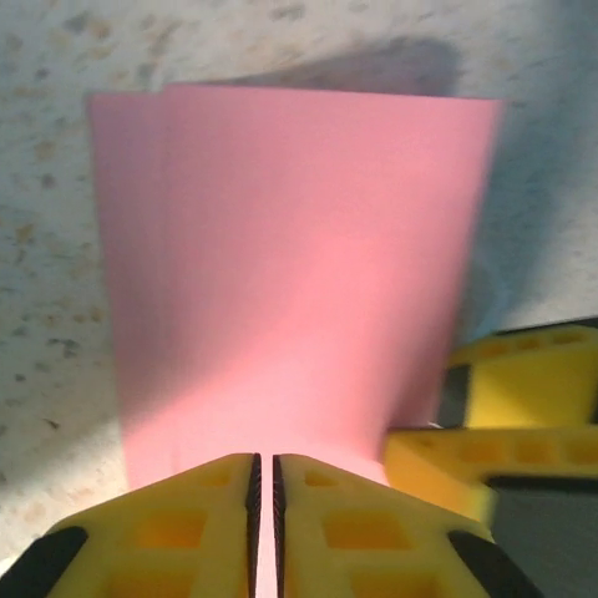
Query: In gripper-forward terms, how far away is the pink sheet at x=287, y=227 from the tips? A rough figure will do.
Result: In the gripper's forward direction, the gap from the tips to the pink sheet at x=287, y=227 measures 3 cm.
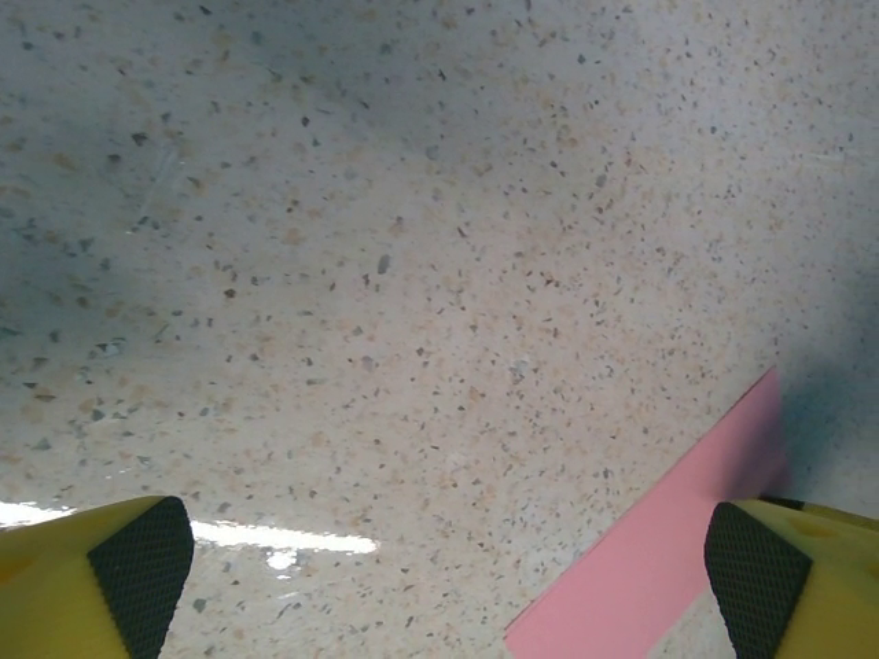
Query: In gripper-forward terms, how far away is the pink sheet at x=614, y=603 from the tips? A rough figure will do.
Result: In the gripper's forward direction, the gap from the tips to the pink sheet at x=614, y=603 measures 10 cm.
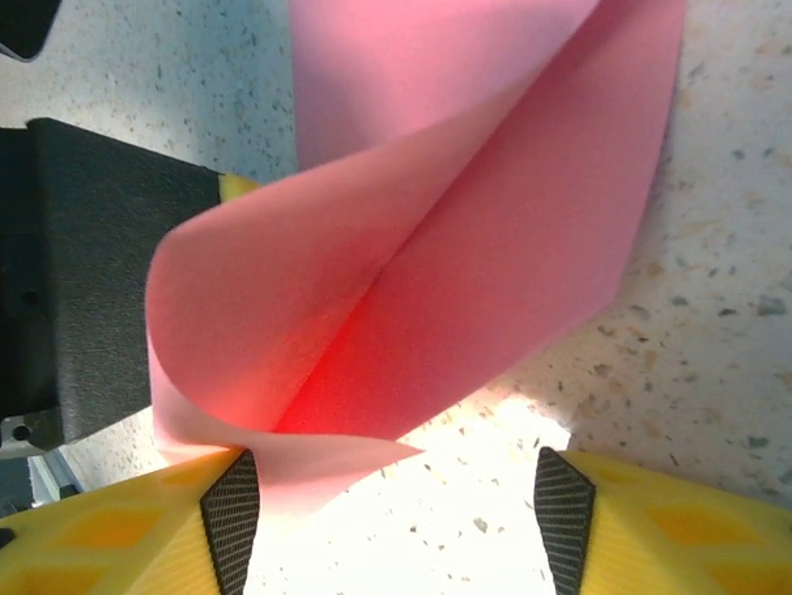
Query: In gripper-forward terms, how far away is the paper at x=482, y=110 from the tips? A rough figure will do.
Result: In the gripper's forward direction, the gap from the tips to the paper at x=482, y=110 measures 3 cm.
